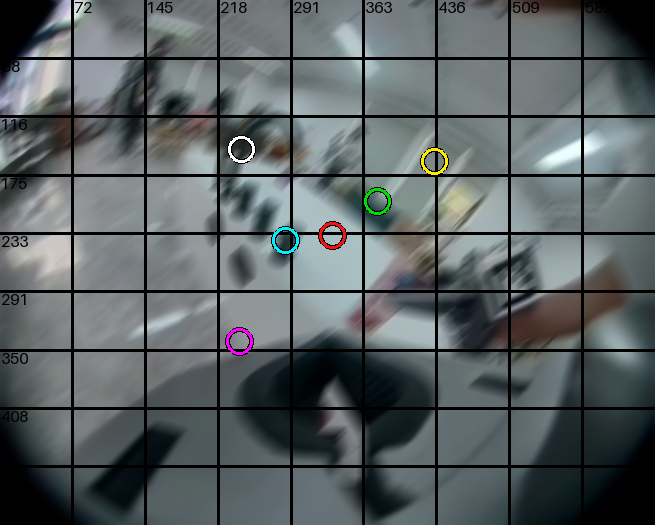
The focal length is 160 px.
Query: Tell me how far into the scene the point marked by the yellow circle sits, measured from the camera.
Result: Approximately 282 cm
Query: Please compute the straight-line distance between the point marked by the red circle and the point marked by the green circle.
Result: Approximately 247 cm
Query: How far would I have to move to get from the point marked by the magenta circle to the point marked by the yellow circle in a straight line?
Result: Approximately 444 cm
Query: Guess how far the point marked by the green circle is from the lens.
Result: Approximately 306 cm
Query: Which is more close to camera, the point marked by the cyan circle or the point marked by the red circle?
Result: The point marked by the cyan circle
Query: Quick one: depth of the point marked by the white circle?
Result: Approximately 38 cm
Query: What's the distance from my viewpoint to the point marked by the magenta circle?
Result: Approximately 67 cm
